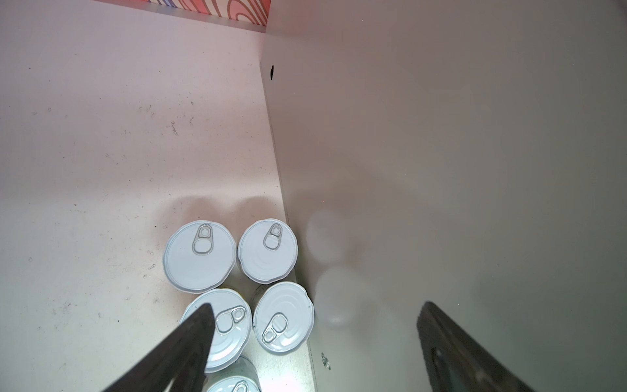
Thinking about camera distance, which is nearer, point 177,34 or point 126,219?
point 126,219

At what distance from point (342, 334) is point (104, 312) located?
27.1 centimetres

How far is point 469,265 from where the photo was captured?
0.103m

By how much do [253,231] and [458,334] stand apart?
239 millimetres

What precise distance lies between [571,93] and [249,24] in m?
0.529

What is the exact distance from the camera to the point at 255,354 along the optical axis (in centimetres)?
29.4

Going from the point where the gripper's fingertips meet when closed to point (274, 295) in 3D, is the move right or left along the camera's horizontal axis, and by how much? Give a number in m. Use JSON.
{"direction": "left", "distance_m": 0.049}

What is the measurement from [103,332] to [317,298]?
24.4 centimetres

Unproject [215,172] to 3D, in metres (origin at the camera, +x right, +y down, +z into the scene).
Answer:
(-0.155, -0.029, 0.338)

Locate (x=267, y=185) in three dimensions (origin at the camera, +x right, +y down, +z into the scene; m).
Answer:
(-0.080, -0.012, 0.363)

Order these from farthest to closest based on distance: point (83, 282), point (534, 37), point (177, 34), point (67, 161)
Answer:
point (177, 34) > point (67, 161) > point (83, 282) > point (534, 37)

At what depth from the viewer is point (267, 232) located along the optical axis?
0.924 ft

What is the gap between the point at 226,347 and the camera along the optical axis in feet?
0.771

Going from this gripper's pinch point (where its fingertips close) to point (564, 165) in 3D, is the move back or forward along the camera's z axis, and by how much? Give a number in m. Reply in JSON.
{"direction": "back", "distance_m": 0.022}

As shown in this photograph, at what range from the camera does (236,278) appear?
308 millimetres

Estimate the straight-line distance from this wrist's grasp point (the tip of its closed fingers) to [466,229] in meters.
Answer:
0.080

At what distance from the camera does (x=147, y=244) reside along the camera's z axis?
28.3cm

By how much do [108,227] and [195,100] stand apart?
8.26 inches

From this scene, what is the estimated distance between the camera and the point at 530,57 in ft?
0.255

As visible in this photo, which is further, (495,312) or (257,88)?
(257,88)

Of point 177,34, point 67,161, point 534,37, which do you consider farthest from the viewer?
point 177,34

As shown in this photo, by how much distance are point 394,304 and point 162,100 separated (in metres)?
0.403

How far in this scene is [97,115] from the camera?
301mm

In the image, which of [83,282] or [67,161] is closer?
[83,282]

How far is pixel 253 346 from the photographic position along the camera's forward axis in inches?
11.63

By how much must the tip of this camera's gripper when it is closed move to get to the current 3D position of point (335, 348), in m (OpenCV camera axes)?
(0.022, 0.106, 0.143)

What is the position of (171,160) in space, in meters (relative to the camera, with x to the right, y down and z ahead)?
(-0.211, -0.043, 0.320)
